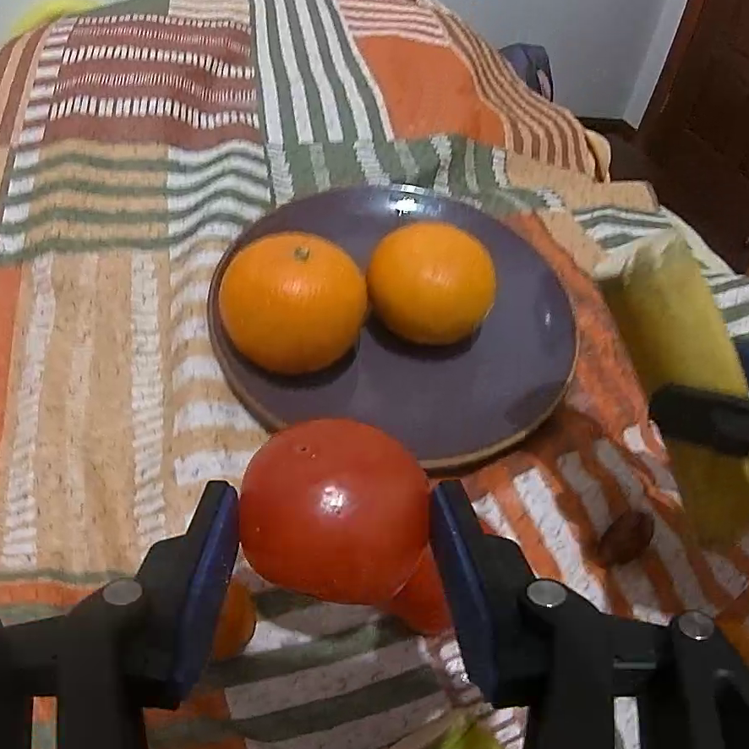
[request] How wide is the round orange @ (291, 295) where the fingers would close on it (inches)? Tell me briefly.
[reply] roughly 2.6 inches
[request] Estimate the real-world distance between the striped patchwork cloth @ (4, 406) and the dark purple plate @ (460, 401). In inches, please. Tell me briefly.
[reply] Looks like 8.9 inches.
